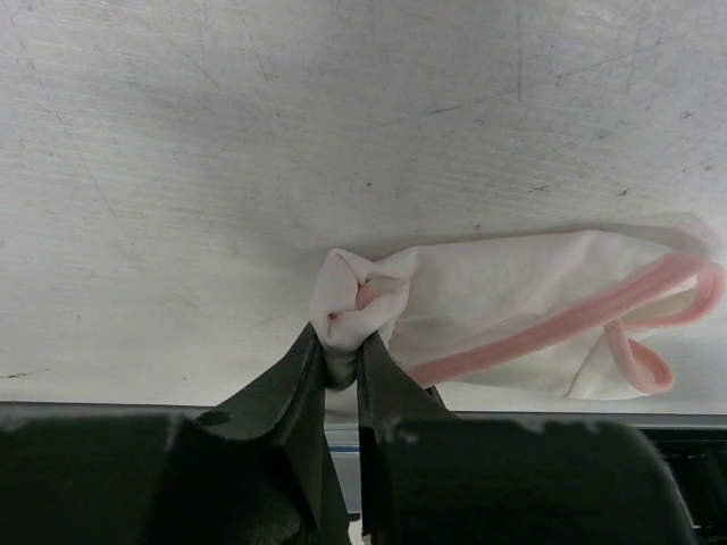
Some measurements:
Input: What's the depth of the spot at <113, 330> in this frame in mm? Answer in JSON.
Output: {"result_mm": 170}
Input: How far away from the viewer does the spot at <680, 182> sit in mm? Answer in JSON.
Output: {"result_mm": 119}
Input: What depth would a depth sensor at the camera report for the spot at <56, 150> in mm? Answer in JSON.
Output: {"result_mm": 98}
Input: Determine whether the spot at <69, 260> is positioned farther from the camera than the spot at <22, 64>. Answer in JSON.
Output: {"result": true}
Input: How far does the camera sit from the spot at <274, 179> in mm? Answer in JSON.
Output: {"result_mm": 110}
